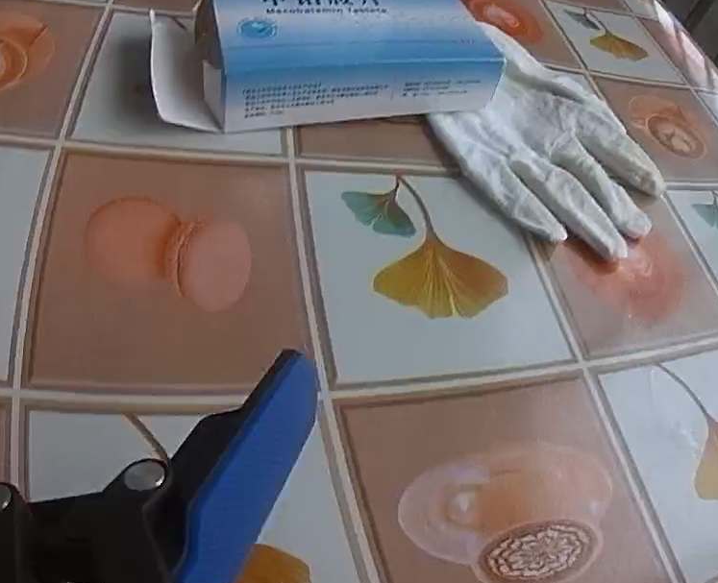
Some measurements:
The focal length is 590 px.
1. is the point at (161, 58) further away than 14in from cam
no
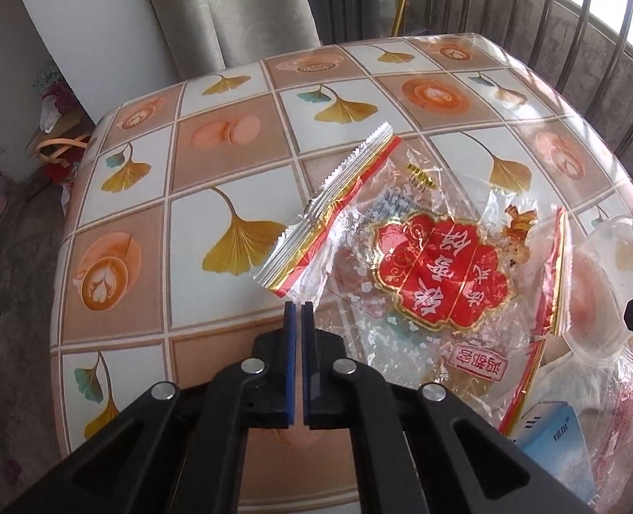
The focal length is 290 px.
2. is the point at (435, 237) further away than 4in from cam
yes
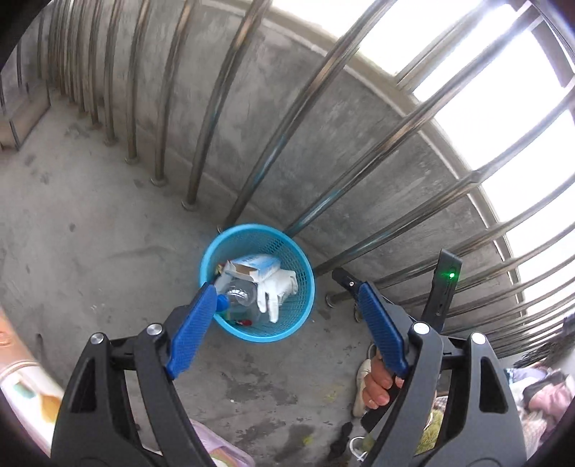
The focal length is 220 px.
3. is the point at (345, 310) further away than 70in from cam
no
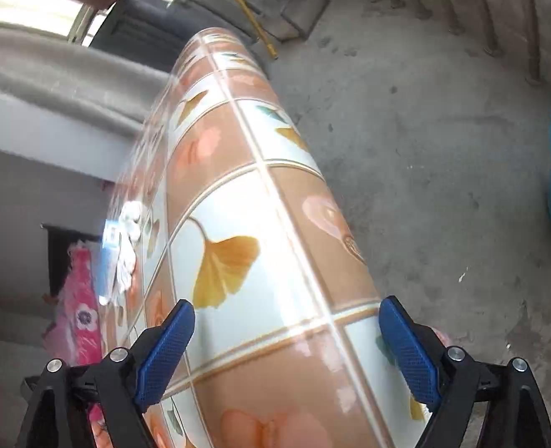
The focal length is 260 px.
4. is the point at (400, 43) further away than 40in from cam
no
